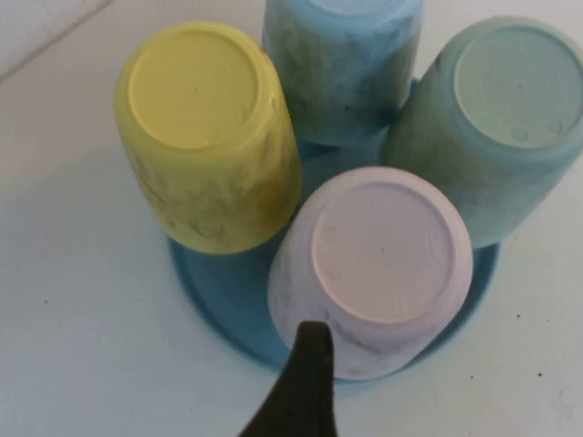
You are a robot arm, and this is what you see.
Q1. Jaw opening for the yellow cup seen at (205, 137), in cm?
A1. 6 centimetres.

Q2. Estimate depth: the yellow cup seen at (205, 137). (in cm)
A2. 18 centimetres.

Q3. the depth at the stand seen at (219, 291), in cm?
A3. 33 centimetres.

